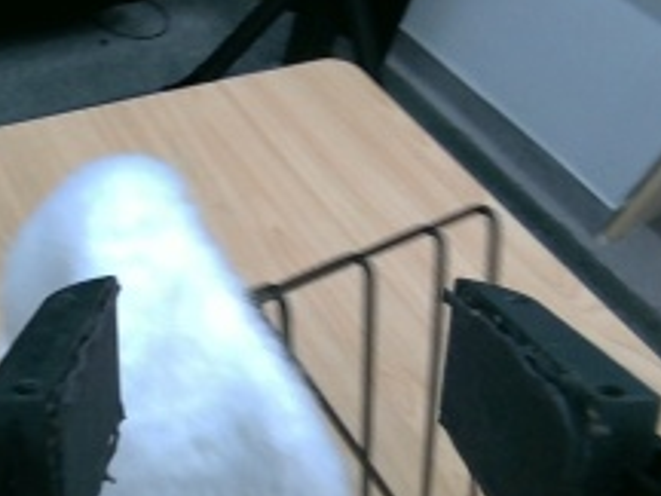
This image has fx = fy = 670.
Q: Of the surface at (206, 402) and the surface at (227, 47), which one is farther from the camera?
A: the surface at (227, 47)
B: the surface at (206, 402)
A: A
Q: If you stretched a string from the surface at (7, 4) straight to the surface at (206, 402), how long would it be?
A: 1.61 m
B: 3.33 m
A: A
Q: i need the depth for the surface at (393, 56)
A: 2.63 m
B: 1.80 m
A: B
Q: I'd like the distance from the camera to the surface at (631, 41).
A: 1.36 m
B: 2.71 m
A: A
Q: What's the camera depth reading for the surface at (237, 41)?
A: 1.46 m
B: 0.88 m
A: A
